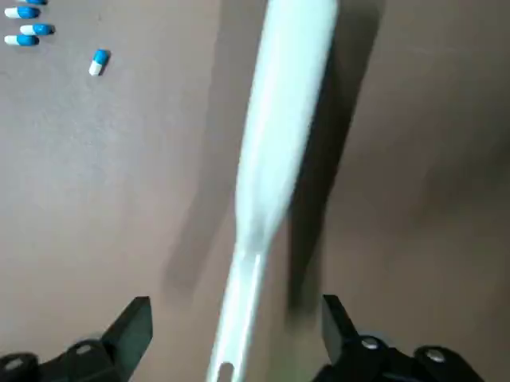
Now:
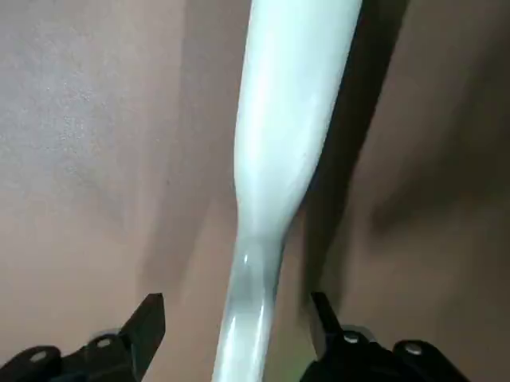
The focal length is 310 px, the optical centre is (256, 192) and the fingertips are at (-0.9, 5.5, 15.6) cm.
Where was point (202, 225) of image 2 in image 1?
[213, 240]
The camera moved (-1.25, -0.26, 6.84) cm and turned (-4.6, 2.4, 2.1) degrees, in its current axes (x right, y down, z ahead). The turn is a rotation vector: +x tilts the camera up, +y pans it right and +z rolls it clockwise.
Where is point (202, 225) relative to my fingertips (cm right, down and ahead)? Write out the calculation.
Match in image 1: (213, 240)
Lens distortion: small
Without the rotation = (213, 240) rotated by (4.6, -2.4, -2.1) degrees = (201, 217)
Parallax in y = 217 - 225 = -8 px, too small to triangulate
Depth by eye ~ 20.3 cm
Right of the camera = (x - centre x) * depth / focal length = (202 - 256) * 20.3 / 310 = -3.5 cm
Down from the camera = (y - centre y) * depth / focal length = (225 - 192) * 20.3 / 310 = 2.2 cm
Offset = (right, down, depth) - fingertips = (-3.5, 2.2, 20.3) - (-0.9, 5.5, 15.6) = (-2.6, -3.3, 4.7) cm
If I closed now, would that point be between the fingertips? no
